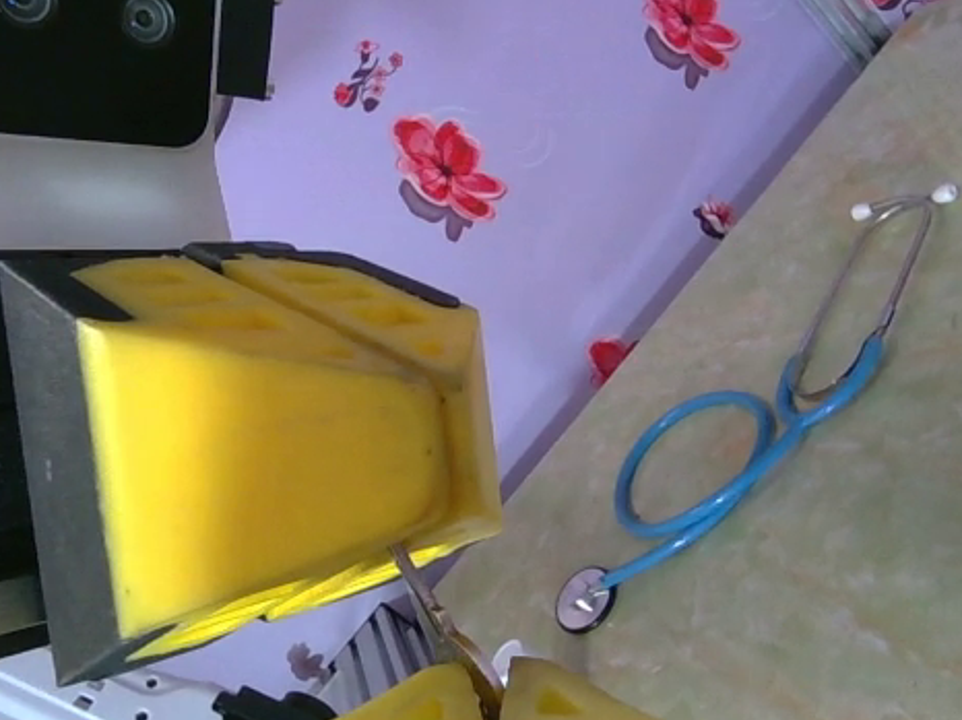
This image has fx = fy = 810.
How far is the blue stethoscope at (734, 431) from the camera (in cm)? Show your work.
Real span ≈ 36.6 cm
Endpoints: (557, 621), (956, 195)
Apparent span = √((956 - 557)² + (621 - 195)²) = 584 px
Depth = focal length · real span / apparent span = 810 · 36.6 / 584 = 50.8 cm
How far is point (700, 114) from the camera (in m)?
0.781
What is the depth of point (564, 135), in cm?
75.3
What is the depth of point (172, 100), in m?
0.142
